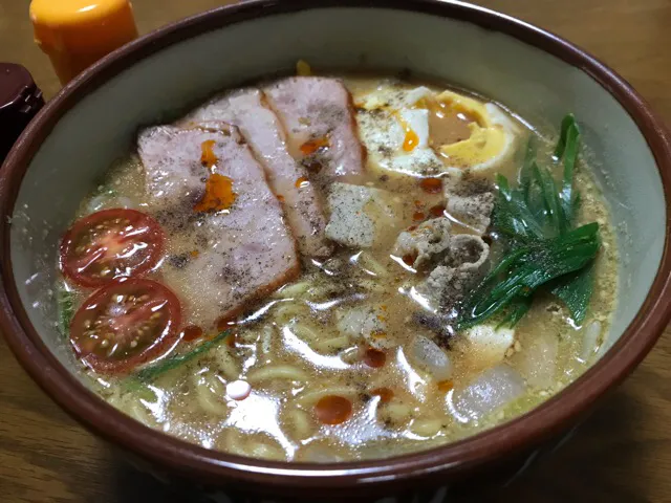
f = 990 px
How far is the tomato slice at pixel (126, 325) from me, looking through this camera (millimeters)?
272

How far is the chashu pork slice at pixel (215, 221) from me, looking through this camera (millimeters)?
301

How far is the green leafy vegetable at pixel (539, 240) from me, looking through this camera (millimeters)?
288

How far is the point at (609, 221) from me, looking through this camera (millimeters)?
296

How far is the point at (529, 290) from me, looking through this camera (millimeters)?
275

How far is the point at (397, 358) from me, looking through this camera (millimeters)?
269

